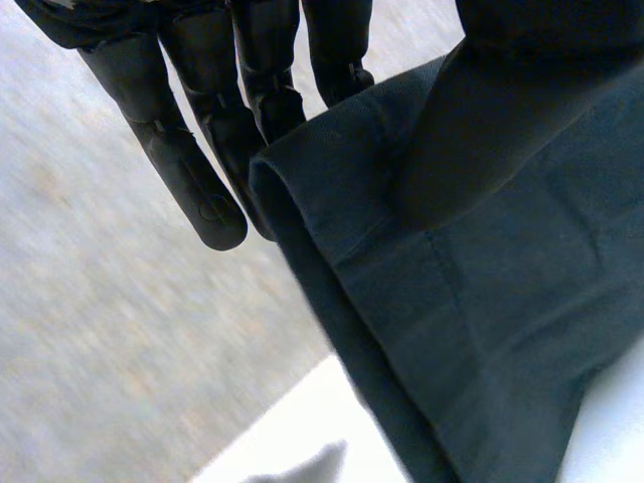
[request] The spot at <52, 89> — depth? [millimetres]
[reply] Around 471 mm
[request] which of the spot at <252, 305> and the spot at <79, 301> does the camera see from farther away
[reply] The spot at <252, 305>
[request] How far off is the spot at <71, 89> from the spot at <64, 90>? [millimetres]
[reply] Around 8 mm
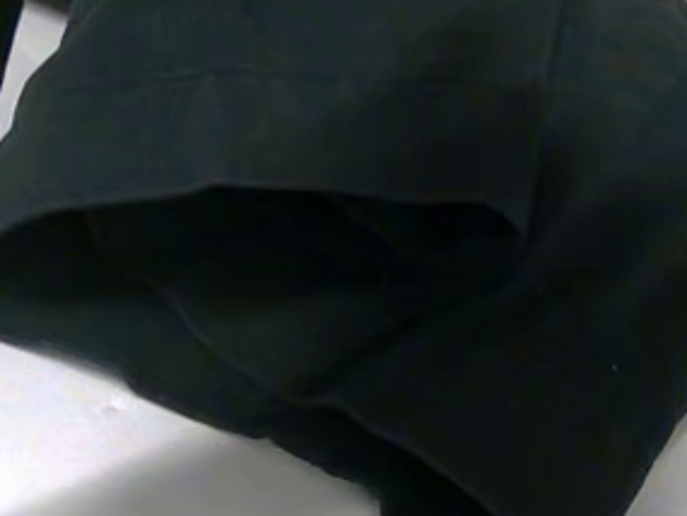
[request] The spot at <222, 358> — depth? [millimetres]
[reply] Around 196 mm
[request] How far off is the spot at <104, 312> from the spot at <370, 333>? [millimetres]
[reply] Around 55 mm
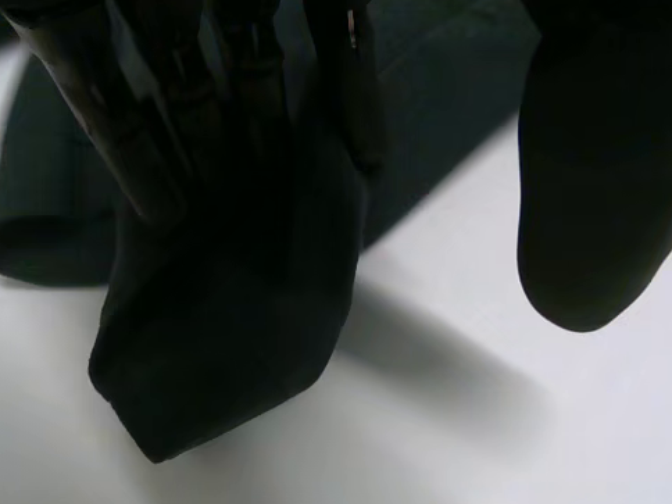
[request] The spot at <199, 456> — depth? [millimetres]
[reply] Around 145 mm
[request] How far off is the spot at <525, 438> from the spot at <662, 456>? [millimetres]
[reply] Around 39 mm
